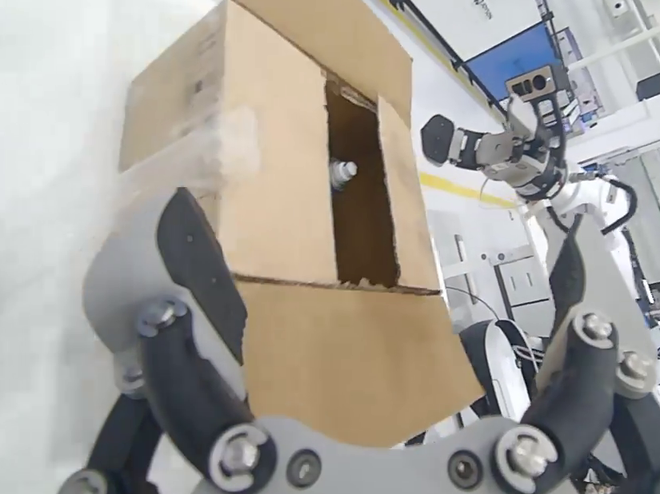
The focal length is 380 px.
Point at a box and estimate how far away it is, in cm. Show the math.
Position in the image: (289, 77)
Endpoints: (209, 14), (436, 421)
Apparent size = sqrt((436 - 209)^2 + (421 - 14)^2) = 466 px
True size ≈ 39.8 cm
Distance = focal length * true size / apparent size = 380 * 39.8 / 466 = 32.5 cm
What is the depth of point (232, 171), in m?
0.256
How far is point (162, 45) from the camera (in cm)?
43.4
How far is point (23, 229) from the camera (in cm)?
27.5
